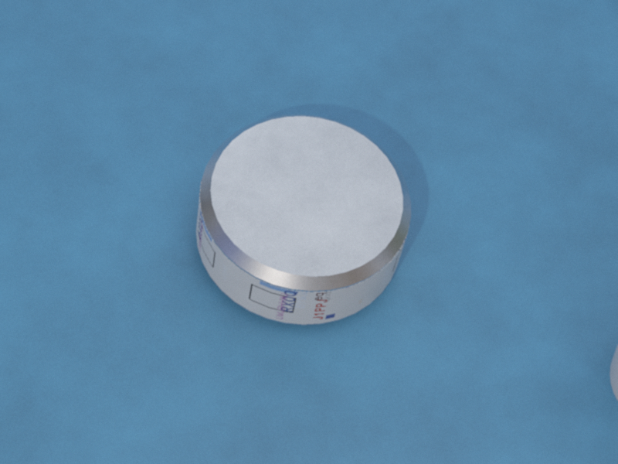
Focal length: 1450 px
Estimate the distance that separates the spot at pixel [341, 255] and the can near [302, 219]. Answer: Approximately 2.2 centimetres
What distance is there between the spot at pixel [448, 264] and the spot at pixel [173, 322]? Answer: Approximately 11.9 centimetres
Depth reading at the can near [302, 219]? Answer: Approximately 56.7 centimetres
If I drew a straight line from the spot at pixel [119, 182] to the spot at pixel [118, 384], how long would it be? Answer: Approximately 9.5 centimetres
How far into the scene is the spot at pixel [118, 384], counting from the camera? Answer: Approximately 55.7 centimetres
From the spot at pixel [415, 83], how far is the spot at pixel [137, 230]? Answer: Approximately 15.0 centimetres
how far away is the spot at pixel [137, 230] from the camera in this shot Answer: Approximately 59.7 centimetres
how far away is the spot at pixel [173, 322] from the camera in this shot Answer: Approximately 57.5 centimetres
